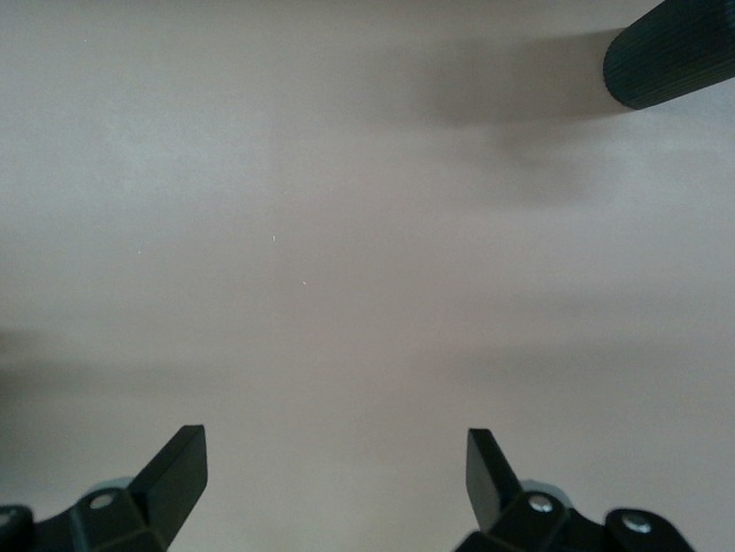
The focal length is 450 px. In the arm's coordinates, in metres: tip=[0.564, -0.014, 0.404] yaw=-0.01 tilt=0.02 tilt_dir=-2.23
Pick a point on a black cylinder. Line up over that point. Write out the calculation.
Black cylinder: pixel (678, 51)
Spot straight below the gripper: (362, 283)
Offset right in the image ~ 0.281 m
Offset up in the image ~ 0.224 m
Image right, in the arm's axes = (cos(yaw), sin(yaw)) = (cos(-0.01), sin(-0.01)) = (1.000, -0.010)
Image up, in the arm's axes = (-sin(yaw), cos(yaw)) = (0.010, 1.000)
Move = offset right * image right + offset up * image up = 0.281 * (1.000, -0.010) + 0.224 * (0.010, 1.000) = (0.283, 0.221) m
Target = tip + move = (0.564, -0.014) + (0.283, 0.221) = (0.847, 0.207) m
Distance to move = sqrt(0.283**2 + 0.221**2) = 0.359 m
Already lined up (within 0.02 m)? 0.359 >= 0.02, so no
